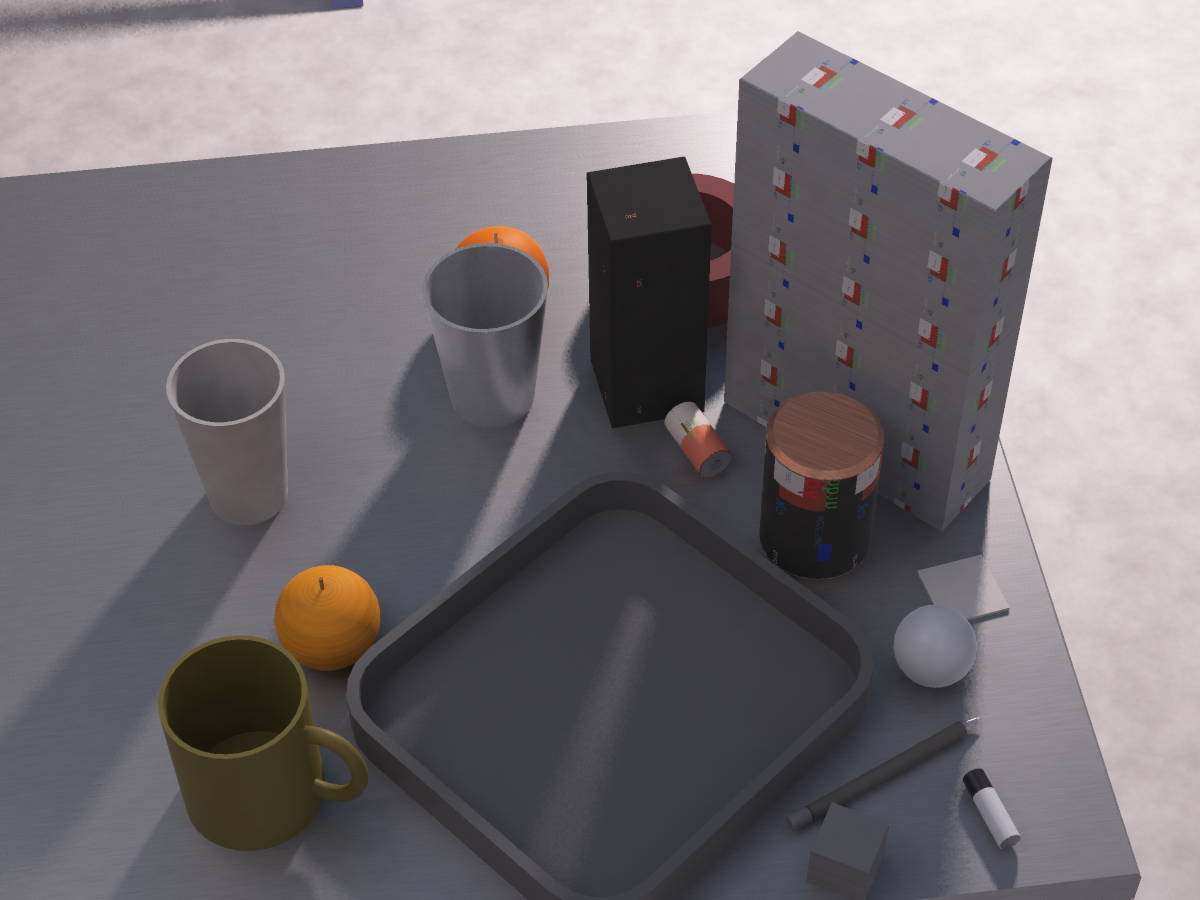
* **the box near (880, 264) camera depth:** 1.35m
* **estimated depth of the can near (820, 484):** 1.38m
* **deeper of the spot at pixel (1006, 423) and the cup near (241, 447):** the spot at pixel (1006, 423)
* **the cup near (241, 447) → the box near (880, 264) length:** 0.42m
* **the spot at pixel (801, 714) camera distance:** 1.38m
